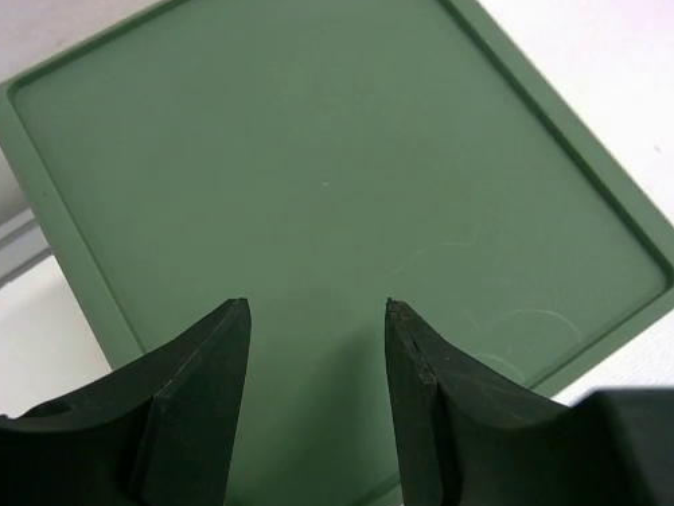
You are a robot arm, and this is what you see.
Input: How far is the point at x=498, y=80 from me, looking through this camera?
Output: ~19.3 centimetres
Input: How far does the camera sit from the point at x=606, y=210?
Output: ~18.1 centimetres
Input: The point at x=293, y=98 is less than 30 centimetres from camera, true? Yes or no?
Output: yes
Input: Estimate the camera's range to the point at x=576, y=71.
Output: ~44.3 centimetres
